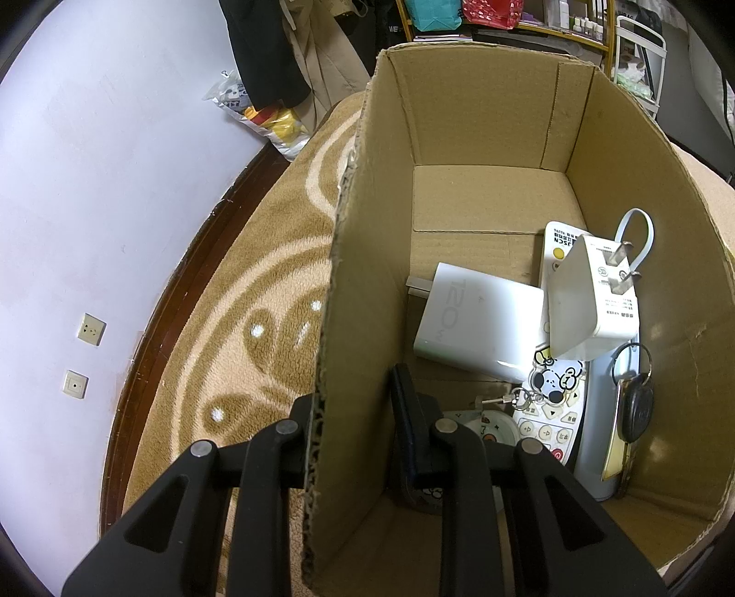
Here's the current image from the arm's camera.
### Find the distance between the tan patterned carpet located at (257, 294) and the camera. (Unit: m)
0.230

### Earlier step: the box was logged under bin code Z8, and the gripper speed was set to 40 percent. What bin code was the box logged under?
The box was logged under bin code Z8.

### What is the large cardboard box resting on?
A tan patterned blanket or rug

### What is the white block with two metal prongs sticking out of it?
It is a plug-in power adapter.

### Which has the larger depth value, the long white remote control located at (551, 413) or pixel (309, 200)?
pixel (309, 200)

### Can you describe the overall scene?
An open cardboard box holds a few small items, including chargers, a remote control and a key ring. It sits on a soft brown and tan patterned covering near a white wall with two outlets. Black gripper fingers reach in from the bottom, and clothes and shelves are visible in the background.

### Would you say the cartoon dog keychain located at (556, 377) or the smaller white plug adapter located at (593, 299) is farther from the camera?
cartoon dog keychain

